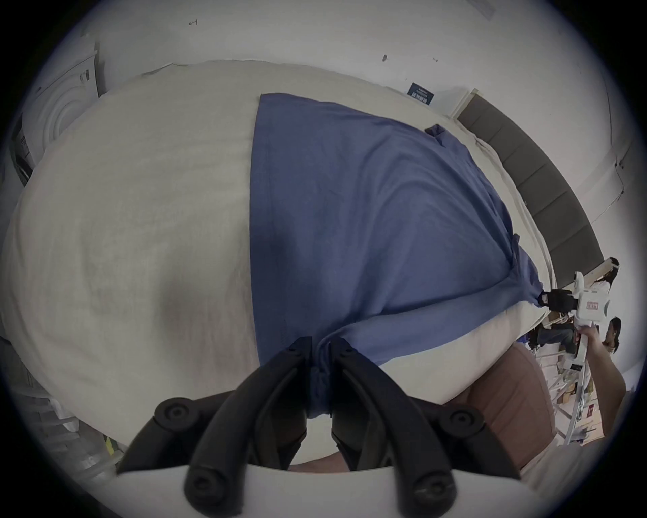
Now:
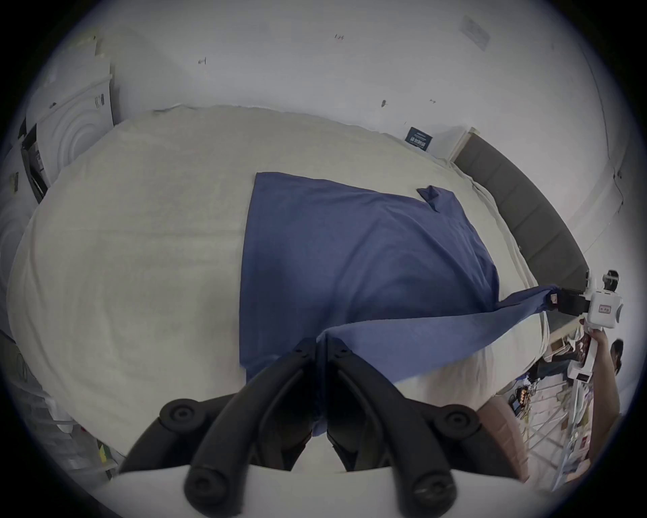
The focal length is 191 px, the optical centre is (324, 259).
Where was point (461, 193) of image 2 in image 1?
[466, 142]
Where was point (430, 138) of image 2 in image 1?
[431, 95]
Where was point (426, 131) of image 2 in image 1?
[428, 88]
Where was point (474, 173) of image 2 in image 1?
[478, 131]
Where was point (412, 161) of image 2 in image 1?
[416, 109]
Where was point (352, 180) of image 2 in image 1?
[361, 110]
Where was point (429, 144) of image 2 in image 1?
[431, 100]
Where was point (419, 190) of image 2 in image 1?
[424, 130]
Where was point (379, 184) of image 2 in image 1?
[388, 117]
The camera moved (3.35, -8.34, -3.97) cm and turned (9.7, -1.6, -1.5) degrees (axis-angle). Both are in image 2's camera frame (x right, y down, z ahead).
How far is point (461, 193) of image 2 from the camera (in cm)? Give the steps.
Same point in image 1: (466, 142)
Lens distortion: too large to triangulate
Depth: about 66.1 cm
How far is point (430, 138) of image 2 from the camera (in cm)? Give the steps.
Same point in image 1: (431, 95)
Lens distortion: too large to triangulate
Depth: about 92.4 cm
